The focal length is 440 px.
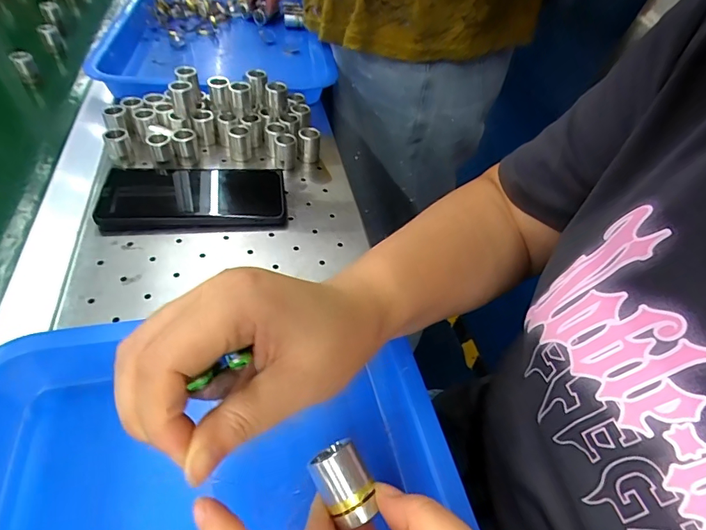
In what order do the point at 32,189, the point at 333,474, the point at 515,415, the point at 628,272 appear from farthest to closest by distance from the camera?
the point at 32,189, the point at 515,415, the point at 628,272, the point at 333,474

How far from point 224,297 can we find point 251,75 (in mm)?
380

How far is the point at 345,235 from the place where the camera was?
40.1cm

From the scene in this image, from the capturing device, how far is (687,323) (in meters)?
0.184

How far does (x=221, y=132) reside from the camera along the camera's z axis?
1.608 feet

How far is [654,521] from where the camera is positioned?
174 millimetres

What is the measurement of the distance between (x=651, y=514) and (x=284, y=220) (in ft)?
1.063

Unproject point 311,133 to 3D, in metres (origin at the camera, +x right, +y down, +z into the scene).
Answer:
(-0.045, -0.139, 0.459)

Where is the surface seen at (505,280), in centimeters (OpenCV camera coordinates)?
(11.3, 1.1, 32.4)

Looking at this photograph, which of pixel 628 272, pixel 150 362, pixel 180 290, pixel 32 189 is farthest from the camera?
pixel 32 189

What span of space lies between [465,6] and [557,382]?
43.7 cm

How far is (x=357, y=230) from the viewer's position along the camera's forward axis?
1.339 feet

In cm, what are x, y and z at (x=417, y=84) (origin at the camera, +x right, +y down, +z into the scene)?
(8.1, -22.9, 55.3)

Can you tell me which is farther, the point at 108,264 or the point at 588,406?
the point at 108,264

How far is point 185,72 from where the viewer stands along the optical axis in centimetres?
46.6

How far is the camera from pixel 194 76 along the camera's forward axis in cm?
46.8

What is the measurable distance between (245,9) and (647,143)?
0.770 metres

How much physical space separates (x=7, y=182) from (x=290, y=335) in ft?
1.341

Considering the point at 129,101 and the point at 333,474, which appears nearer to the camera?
the point at 333,474

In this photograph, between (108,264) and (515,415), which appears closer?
(515,415)

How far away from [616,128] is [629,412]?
0.147 meters

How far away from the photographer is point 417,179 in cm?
66.8

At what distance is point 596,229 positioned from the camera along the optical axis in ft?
0.764
